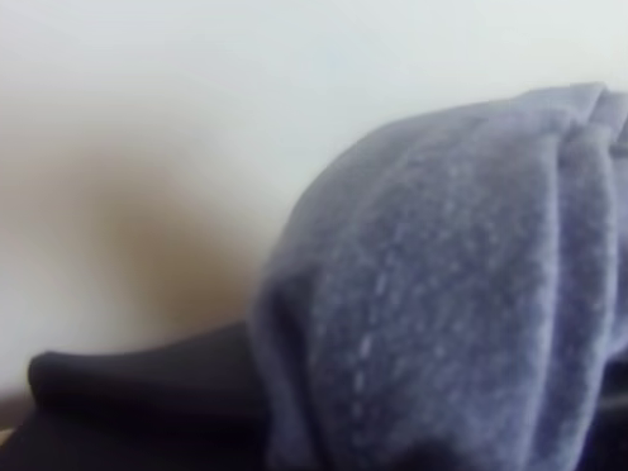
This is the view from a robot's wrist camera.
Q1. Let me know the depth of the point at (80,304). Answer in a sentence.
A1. The image puts the point at (80,304) at a depth of 52.6 cm.

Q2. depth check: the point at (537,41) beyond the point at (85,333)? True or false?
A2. false

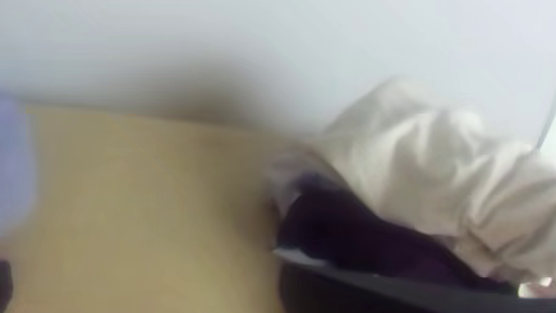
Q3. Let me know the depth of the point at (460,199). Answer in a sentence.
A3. The image puts the point at (460,199) at a depth of 28.0 cm.

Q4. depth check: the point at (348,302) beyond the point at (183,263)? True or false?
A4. false

